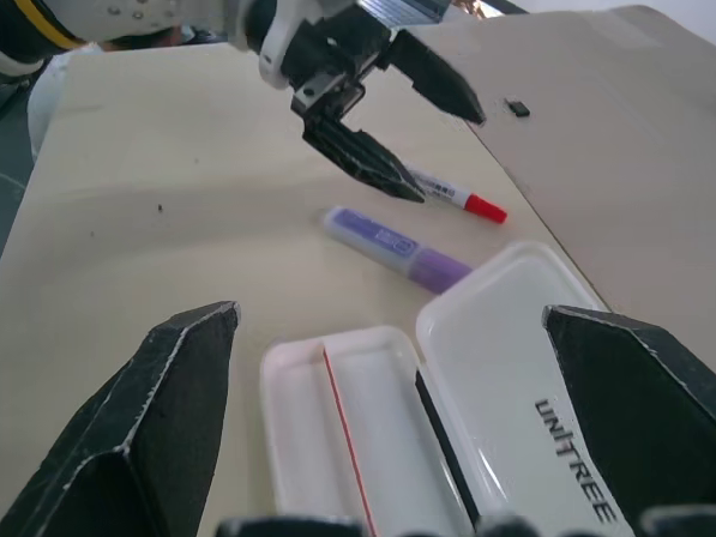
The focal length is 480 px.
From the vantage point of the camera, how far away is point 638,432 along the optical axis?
73mm

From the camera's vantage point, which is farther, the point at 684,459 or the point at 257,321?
the point at 257,321

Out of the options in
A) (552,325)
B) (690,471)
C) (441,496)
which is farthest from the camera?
(441,496)

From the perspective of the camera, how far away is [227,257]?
33.1 centimetres

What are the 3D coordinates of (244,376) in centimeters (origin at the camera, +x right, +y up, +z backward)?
(-6.4, -6.1, -26.7)

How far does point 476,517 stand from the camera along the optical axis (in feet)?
0.682

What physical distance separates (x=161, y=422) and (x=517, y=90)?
537 millimetres

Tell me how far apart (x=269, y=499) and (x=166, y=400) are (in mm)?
180

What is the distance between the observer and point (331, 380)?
0.858 ft

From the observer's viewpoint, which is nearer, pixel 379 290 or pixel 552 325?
pixel 552 325

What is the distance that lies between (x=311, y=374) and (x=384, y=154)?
13.1 cm

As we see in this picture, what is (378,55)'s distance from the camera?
0.278m

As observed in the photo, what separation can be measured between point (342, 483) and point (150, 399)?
0.186 meters

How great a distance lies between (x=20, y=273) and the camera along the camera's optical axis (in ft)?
1.029

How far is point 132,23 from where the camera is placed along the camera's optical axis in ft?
0.846

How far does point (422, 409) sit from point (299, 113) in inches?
6.86

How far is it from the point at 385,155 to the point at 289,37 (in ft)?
0.264

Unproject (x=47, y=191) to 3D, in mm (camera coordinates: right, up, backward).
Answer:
(-247, 62, -374)

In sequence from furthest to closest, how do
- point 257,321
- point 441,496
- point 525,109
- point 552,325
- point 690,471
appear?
point 525,109
point 257,321
point 441,496
point 552,325
point 690,471

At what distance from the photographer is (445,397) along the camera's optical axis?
246 mm

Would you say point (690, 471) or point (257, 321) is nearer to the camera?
point (690, 471)

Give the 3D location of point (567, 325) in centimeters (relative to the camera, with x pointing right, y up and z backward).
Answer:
(4.1, -1.1, -9.3)

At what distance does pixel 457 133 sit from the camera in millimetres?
450
